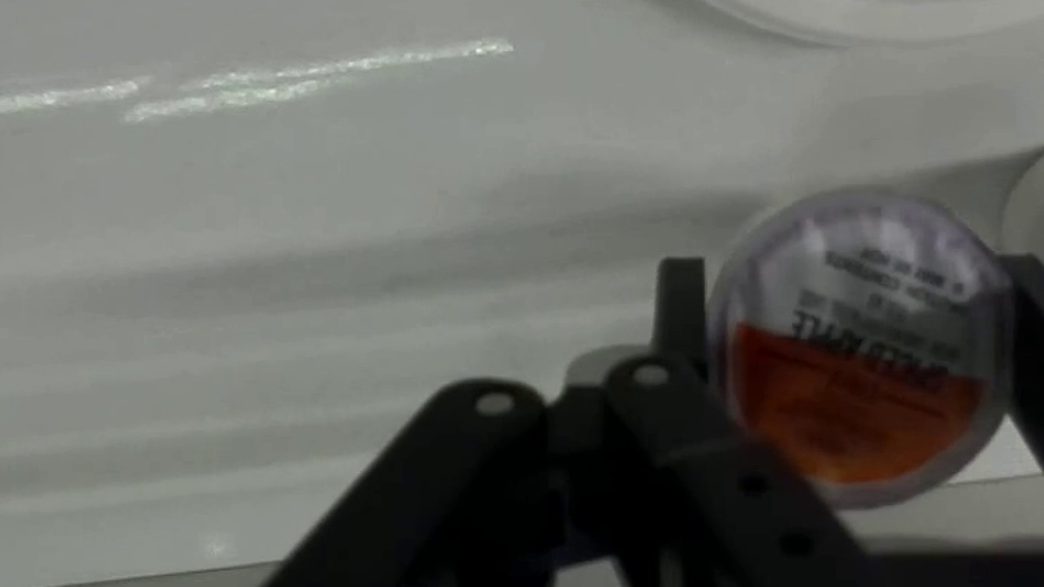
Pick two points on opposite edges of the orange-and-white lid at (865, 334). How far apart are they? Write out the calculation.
Physical size ~ 5.1 cm
Endpoints: (748, 231), (986, 441)
Size in the image = sqrt((986 - 748)**2 + (441 - 231)**2) = 317 px
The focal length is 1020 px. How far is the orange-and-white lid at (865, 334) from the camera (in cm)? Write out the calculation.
Distance = focal length * physical size / size in the image = 1020 * 5.1 / 317 = 16.4 cm
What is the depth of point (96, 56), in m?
0.197
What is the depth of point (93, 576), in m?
0.246
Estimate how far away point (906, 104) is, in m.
0.207
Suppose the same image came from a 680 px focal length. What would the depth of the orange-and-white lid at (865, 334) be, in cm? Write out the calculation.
Distance = focal length * physical size / size in the image = 680 * 5.1 / 317 = 10.9 cm
